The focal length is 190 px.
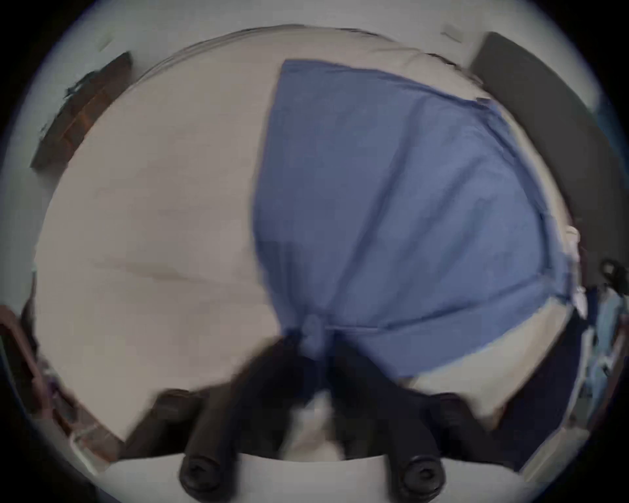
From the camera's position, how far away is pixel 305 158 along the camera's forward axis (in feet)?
0.51

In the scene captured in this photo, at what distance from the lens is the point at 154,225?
0.14 m

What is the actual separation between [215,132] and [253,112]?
51 mm

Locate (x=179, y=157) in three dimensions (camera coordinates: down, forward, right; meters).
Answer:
(-0.112, 0.162, -0.159)

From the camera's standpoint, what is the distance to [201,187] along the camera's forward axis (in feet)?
0.49

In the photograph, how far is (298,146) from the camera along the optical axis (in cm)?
15.5

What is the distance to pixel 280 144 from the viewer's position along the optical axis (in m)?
0.15

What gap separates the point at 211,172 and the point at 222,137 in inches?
2.19

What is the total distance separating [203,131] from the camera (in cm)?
17.3

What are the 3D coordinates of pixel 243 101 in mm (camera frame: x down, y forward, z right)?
(-205, 186, -97)

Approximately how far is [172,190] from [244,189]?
8.4cm

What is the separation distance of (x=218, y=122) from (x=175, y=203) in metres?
0.12

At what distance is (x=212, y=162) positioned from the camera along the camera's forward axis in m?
0.16

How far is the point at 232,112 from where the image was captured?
181 mm

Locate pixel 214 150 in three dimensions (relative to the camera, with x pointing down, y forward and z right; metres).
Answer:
(-0.110, 0.163, -0.108)

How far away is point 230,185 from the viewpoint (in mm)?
153
